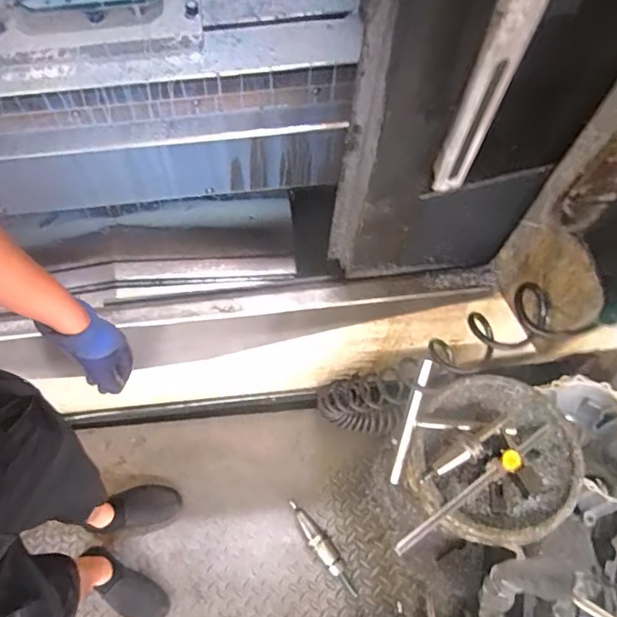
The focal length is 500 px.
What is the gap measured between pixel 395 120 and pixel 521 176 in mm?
209

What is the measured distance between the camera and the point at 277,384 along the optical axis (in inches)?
47.20

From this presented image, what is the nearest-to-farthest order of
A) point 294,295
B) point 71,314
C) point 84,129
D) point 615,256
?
point 71,314
point 615,256
point 294,295
point 84,129

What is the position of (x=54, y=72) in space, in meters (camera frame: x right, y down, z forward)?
(-0.469, -0.424, 0.945)

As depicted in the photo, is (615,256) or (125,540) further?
(125,540)

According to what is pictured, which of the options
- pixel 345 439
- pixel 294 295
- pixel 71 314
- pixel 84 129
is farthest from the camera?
pixel 345 439

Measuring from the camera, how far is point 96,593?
40.79 inches

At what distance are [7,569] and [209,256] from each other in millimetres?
799

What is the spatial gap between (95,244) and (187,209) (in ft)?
0.782

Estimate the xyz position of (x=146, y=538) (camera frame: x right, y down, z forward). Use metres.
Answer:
(-0.390, 0.553, 1.109)

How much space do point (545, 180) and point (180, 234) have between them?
78.8 centimetres

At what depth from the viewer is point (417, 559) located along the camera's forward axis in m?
1.134

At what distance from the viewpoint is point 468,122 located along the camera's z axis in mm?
559

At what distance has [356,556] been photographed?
1.123 m

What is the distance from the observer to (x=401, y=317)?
3.069 feet

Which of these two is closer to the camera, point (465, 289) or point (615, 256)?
point (615, 256)

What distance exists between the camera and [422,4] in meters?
0.541

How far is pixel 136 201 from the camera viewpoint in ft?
3.760

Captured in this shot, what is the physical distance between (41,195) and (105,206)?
0.450 feet

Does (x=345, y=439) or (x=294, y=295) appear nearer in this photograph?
(x=294, y=295)

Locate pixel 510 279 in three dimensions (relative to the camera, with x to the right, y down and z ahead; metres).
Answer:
(0.325, -0.039, 0.869)

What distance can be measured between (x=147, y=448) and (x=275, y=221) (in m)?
0.652

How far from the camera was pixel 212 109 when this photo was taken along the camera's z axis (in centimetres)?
103.3
